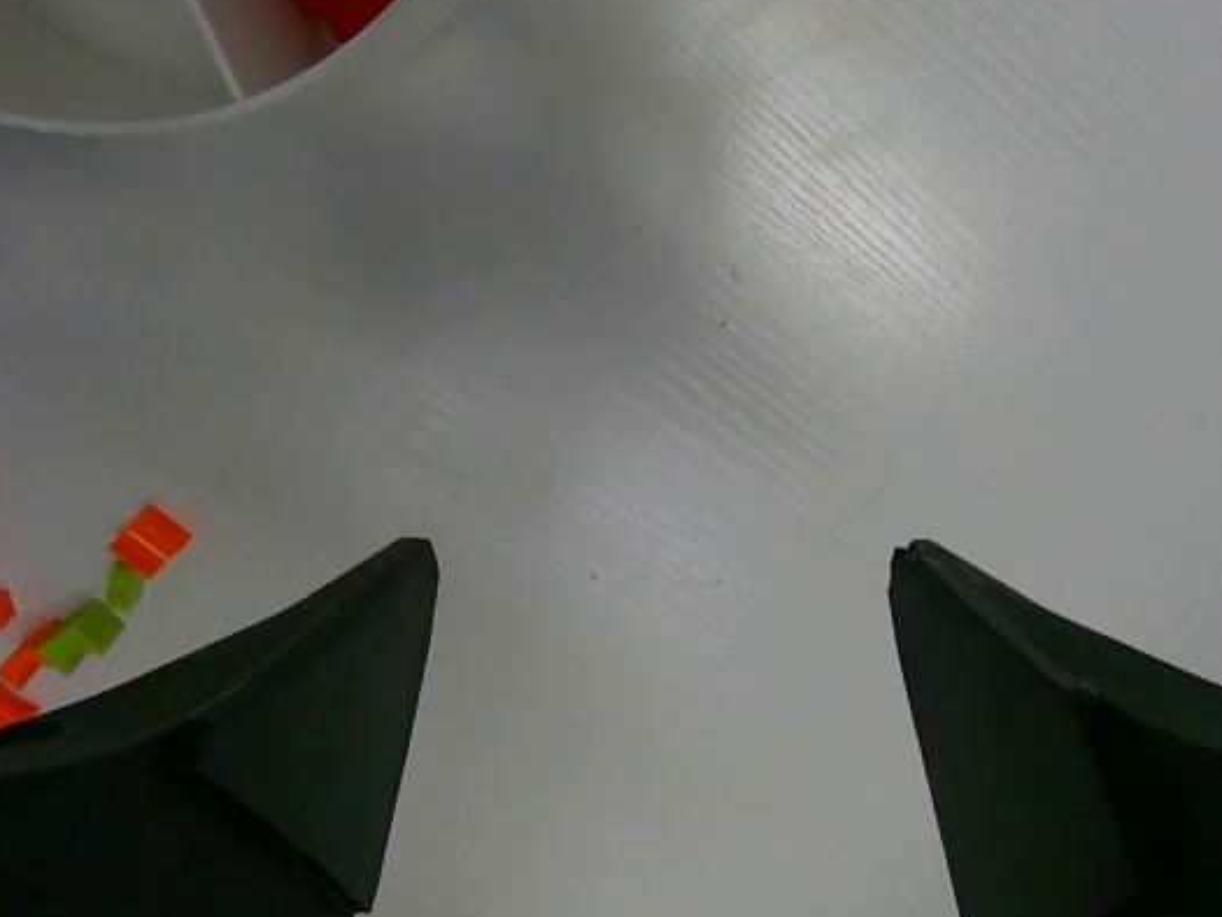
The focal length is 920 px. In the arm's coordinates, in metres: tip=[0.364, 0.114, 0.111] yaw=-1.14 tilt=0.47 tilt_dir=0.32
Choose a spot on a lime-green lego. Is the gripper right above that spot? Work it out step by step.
Lime-green lego: pixel (126, 585)
Spot straight below the gripper: (639, 330)
Offset right in the picture ≈ -0.159 m
Offset up in the picture ≈ -0.076 m
Picture right, in the arm's axes = (cos(yaw), sin(yaw)) = (cos(-1.14), sin(-1.14)) = (0.418, -0.909)
Picture up, in the arm's axes = (-sin(yaw), cos(yaw)) = (0.909, 0.418)
Move = offset right × picture right + offset up × picture up = -0.159 × (0.418, -0.909) + (-0.076) × (0.909, 0.418) = (-0.136, 0.113) m
Target = tip + move = (0.364, 0.114) + (-0.136, 0.113) = (0.228, 0.227) m
Length of the move = √((-0.136)² + 0.113²) = 0.177 m
Lined up (within 0.02 m)? 0.177 ≥ 0.02, so no
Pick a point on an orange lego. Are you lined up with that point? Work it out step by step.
Orange lego: pixel (157, 538)
Spot straight below the gripper: (639, 330)
Offset right in the picture ≈ -0.150 m
Offset up in the picture ≈ -0.062 m
Picture right, in the arm's axes = (cos(yaw), sin(yaw)) = (cos(-1.14), sin(-1.14)) = (0.418, -0.909)
Picture up, in the arm's axes = (-sin(yaw), cos(yaw)) = (0.909, 0.418)
Move = offset right × picture right + offset up × picture up = -0.150 × (0.418, -0.909) + (-0.062) × (0.909, 0.418) = (-0.119, 0.110) m
Target = tip + move = (0.364, 0.114) + (-0.119, 0.110) = (0.245, 0.224) m
Length of the move = √((-0.119)² + 0.110²) = 0.162 m
Lined up (within 0.02 m)? 0.162 ≥ 0.02, so no
